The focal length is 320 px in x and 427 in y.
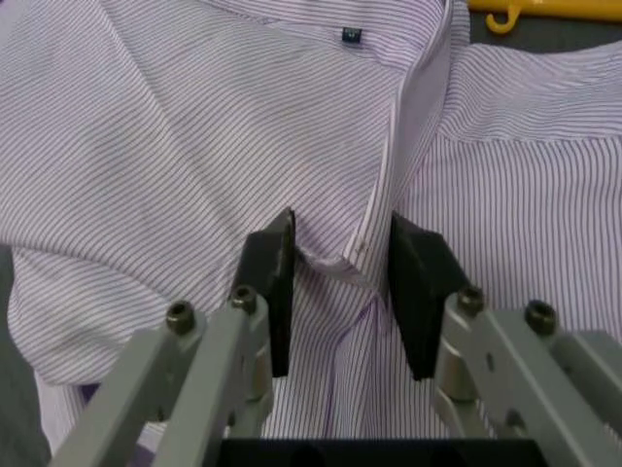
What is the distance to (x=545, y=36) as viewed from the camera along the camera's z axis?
0.732 ft

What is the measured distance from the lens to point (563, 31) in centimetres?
22.2

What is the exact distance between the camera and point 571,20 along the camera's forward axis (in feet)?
0.73

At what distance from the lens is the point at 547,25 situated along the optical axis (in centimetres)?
22.5

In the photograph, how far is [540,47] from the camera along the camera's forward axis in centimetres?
22.2

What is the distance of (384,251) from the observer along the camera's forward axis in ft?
0.45

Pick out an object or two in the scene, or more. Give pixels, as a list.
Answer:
- shirt (194, 146)
